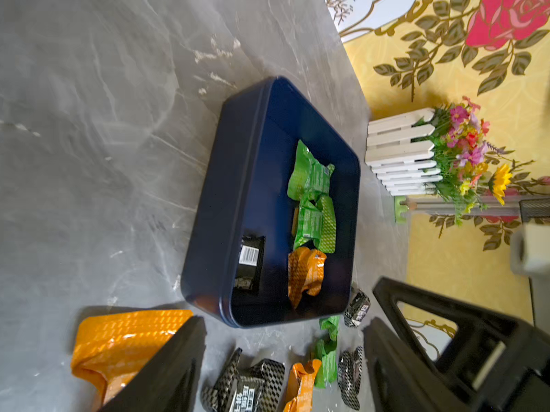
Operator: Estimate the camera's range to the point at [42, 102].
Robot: Around 12.8 centimeters.
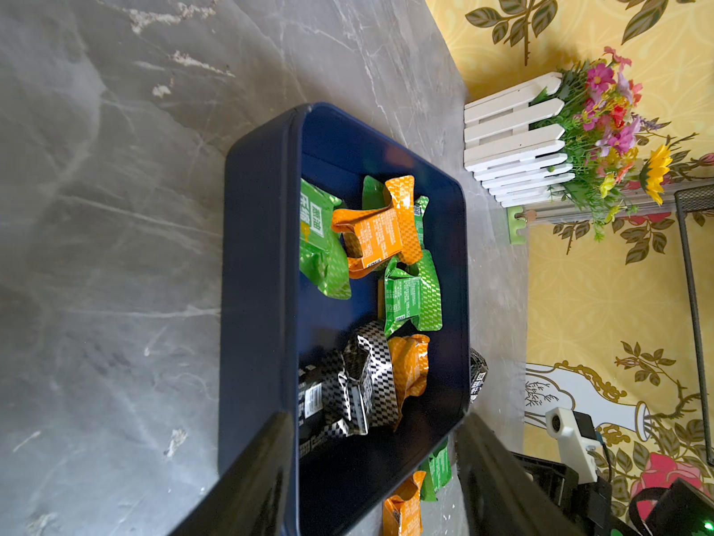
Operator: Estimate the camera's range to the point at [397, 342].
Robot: Around 24.1 centimeters.
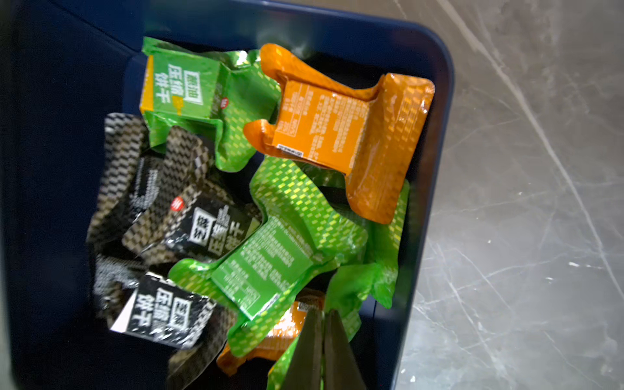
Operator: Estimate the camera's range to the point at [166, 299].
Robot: Around 12.6 centimeters.
